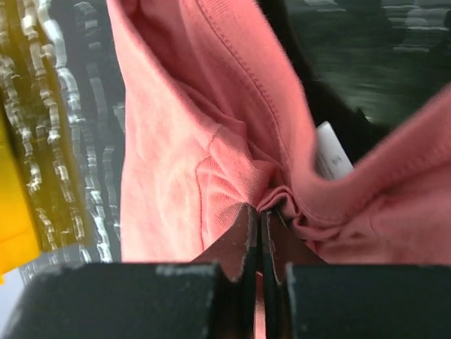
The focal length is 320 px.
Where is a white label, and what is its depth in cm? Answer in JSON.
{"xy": [333, 150], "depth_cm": 12.4}
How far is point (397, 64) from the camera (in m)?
0.104
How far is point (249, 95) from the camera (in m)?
0.140
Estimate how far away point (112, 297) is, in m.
0.032
